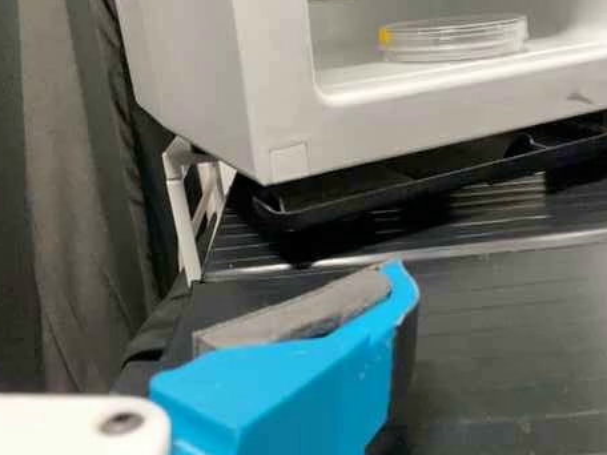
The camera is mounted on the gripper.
does the camera sit more than 0.1 metres from the incubator at (x=229, y=64)
Return a boolean.
Answer: True
what is distance of the petri dish at (x=451, y=36) to the camera
Measure in meters. Tell me briefly.
Answer: About 0.348 metres.
which one closer to camera, pixel (x=490, y=365) or pixel (x=549, y=97)? Tell me briefly.
Answer: Pixel (x=490, y=365), I think.
Need the closer of pixel (x=400, y=77) and pixel (x=80, y=200) to the camera. Tell me briefly.
Answer: Going with pixel (x=400, y=77).
Estimate the camera's range to pixel (x=602, y=116). Measure in meters. Tell me briefly.
Answer: I'd estimate 0.359 metres.
Say the depth of pixel (x=414, y=451). Measure in meters. Tell me briefly.
Answer: That's 0.165 metres.
